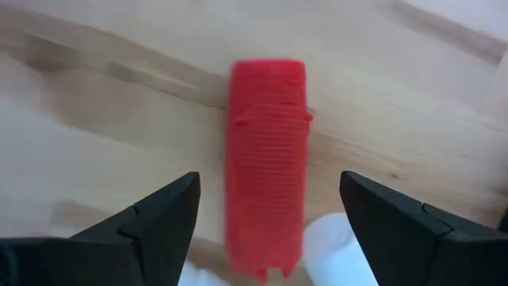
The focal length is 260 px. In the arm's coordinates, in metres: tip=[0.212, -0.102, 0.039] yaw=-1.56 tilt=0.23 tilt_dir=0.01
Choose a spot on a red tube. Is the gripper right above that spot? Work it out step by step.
Red tube: pixel (266, 159)
Where the gripper would land: (274, 175)
Gap right in the picture: about -0.004 m
Gap up in the picture: about 0.008 m
Picture right, in the arm's axes = (cos(yaw), sin(yaw)) = (cos(-1.56), sin(-1.56)) = (0.011, -1.000)
Picture up, in the arm's axes = (-sin(yaw), cos(yaw)) = (1.000, 0.011)
Move = gap right * picture right + gap up * picture up = -0.004 * (0.011, -1.000) + 0.008 * (1.000, 0.011) = (0.008, 0.004) m
Target = tip + move = (0.212, -0.102) + (0.008, 0.004) = (0.220, -0.098) m
Length of the move = sqrt(0.008^2 + 0.004^2) = 0.009 m
Lined up (within 0.02 m)? 0.009 < 0.02, so yes
